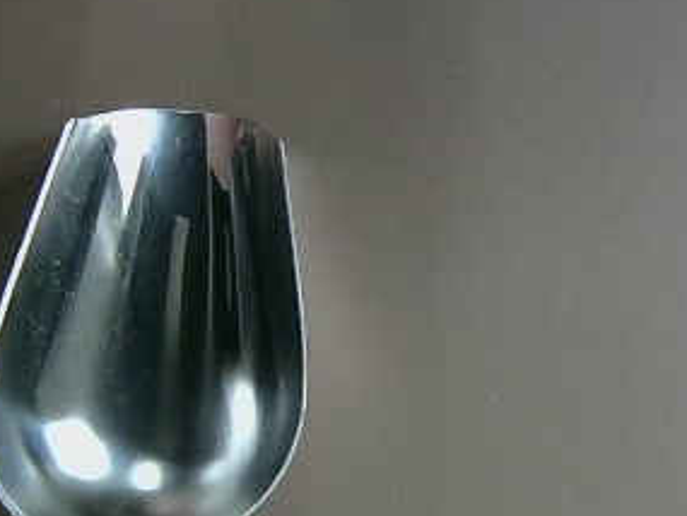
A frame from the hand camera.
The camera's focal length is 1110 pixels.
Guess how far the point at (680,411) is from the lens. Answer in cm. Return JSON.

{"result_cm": 37.1}

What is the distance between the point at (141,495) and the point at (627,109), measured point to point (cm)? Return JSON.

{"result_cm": 20.7}

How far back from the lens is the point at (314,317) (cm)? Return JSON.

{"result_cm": 38.5}

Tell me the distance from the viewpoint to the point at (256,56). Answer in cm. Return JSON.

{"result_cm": 39.5}

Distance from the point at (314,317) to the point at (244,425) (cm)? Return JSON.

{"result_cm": 4.9}

